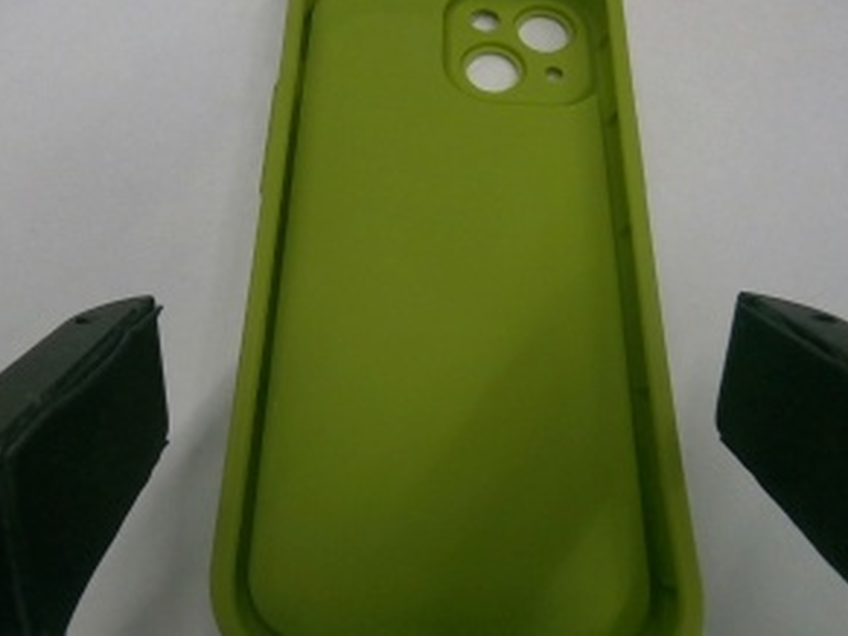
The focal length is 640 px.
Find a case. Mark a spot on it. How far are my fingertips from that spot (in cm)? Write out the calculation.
Where the fingertips would meet: at (427, 327), depth ≈ 11.4 cm
Case: at (456, 345), depth ≈ 12.2 cm
Ahead = object depth - fingertip depth = 12.2 - 11.4 = 0.8 cm
Right of the fingertips ≈ 0.6 cm
Down from the fingertips ≈ 0.4 cm
Total distance = sqrt(ahead^2 + right^2 + down^2) = sqrt(0.8^2 + 0.6^2 + 0.4^2) = 1.1 cm
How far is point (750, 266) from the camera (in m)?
0.130
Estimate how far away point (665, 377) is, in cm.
11.3
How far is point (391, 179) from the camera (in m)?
0.137
